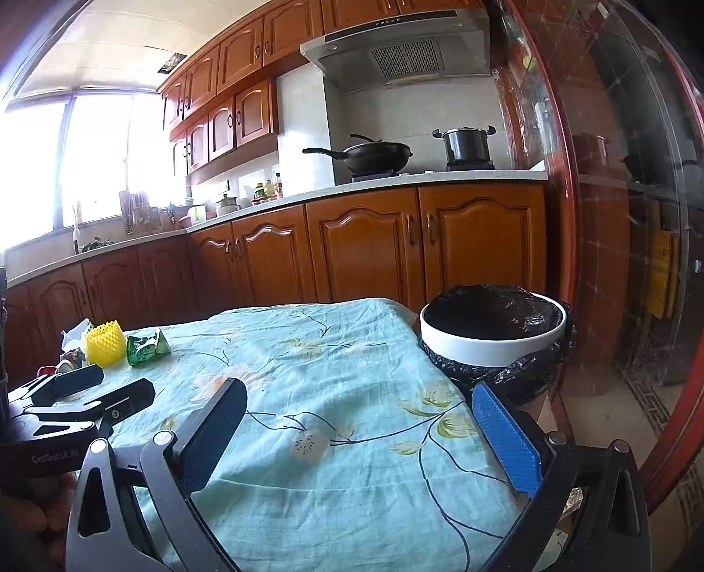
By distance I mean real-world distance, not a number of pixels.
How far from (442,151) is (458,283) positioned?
0.826 meters

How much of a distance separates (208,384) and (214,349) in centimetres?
11.6

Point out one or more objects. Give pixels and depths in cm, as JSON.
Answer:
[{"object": "green can", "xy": [146, 346], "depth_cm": 34.6}]

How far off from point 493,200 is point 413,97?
935mm

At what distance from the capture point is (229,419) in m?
0.091

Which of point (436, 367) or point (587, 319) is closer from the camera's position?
point (436, 367)

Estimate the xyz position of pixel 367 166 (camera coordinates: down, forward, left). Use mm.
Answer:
(-599, 1088, -43)

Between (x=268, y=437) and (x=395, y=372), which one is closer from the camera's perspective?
(x=268, y=437)

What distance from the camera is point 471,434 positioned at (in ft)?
0.557

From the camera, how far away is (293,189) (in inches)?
53.66

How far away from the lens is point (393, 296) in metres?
1.017

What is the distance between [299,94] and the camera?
116.8cm

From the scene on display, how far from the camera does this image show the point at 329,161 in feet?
4.069

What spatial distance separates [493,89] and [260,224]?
4.763 ft

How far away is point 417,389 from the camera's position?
0.784 feet

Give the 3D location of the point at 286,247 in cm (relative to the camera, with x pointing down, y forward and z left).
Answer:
(-23.6, 113.3, 30.7)

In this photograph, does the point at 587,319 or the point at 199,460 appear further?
the point at 587,319

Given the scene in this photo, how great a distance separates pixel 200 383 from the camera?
0.288 metres
